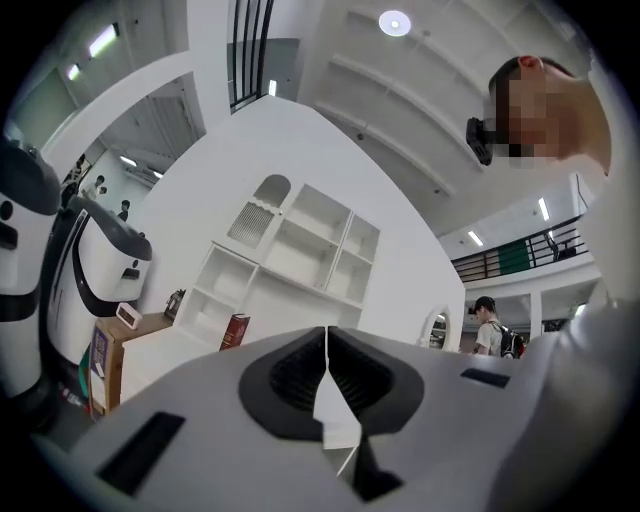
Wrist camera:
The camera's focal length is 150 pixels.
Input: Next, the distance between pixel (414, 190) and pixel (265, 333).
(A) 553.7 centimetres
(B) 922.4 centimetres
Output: (A) 553.7 centimetres
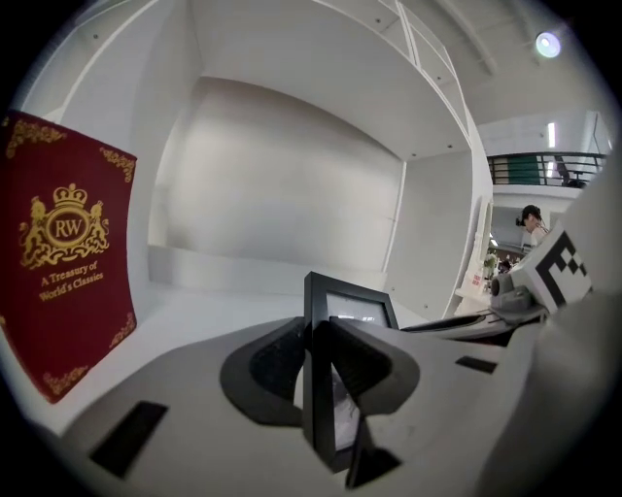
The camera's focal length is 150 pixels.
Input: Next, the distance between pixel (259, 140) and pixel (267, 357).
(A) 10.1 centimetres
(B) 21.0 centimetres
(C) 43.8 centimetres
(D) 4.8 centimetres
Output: (C) 43.8 centimetres
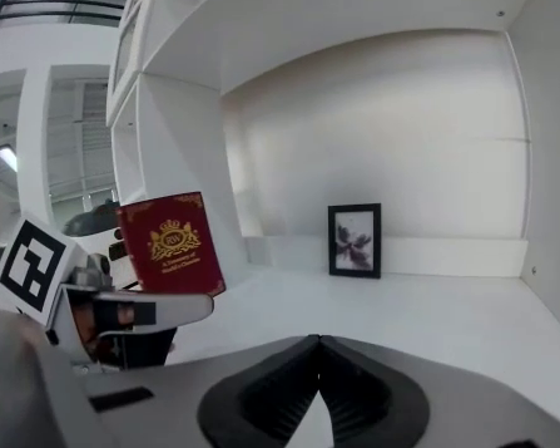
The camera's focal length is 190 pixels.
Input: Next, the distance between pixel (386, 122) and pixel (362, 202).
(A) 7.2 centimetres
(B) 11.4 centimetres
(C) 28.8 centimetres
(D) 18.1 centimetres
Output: (D) 18.1 centimetres
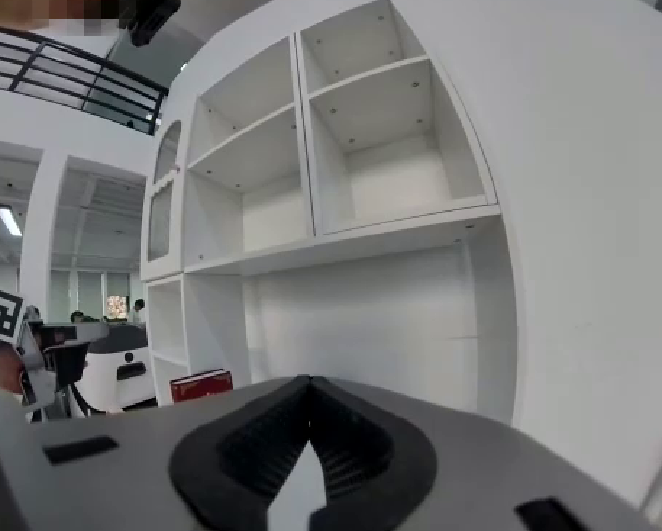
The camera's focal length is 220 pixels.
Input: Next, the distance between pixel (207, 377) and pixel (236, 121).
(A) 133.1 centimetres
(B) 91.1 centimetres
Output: (B) 91.1 centimetres
